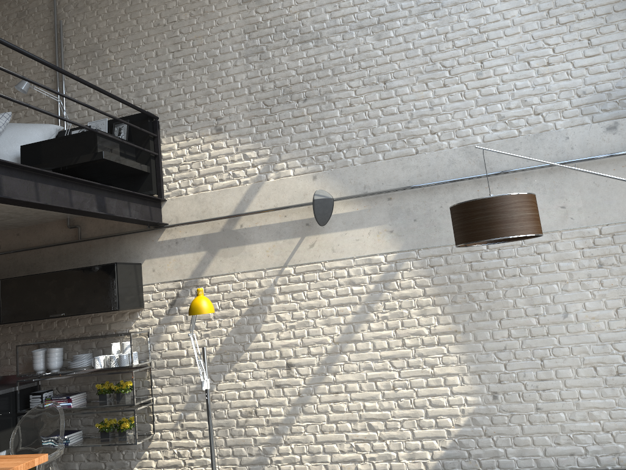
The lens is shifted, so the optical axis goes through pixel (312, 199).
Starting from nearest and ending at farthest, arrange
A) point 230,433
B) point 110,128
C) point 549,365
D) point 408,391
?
point 549,365, point 408,391, point 230,433, point 110,128

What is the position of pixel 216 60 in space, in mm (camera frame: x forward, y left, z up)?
(5216, 934, 1338)

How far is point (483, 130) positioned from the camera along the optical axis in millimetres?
4420

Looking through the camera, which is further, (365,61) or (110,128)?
(110,128)

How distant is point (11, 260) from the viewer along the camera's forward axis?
559 centimetres

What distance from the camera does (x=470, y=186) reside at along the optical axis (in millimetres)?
4391

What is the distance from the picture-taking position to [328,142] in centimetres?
479

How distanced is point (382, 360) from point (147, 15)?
4.07 metres

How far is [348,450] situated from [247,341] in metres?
1.22

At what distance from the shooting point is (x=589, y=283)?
13.3ft

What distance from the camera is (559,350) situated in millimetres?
4050

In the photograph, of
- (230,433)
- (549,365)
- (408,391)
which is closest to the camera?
(549,365)

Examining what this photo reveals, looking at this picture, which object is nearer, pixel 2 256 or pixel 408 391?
pixel 408 391

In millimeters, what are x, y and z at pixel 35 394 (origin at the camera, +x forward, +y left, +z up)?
(5008, 2572, -1800)

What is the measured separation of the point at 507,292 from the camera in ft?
13.8

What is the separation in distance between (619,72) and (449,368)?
2654 mm

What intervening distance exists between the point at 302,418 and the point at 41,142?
3.33m

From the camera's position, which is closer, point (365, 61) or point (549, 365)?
point (549, 365)

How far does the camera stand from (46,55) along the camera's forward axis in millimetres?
5822

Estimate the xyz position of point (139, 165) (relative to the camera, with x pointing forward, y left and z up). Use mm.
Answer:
(4979, 1595, 315)

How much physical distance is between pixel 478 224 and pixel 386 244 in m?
1.22

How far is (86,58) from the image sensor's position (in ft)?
18.6

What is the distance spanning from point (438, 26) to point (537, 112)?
1117mm
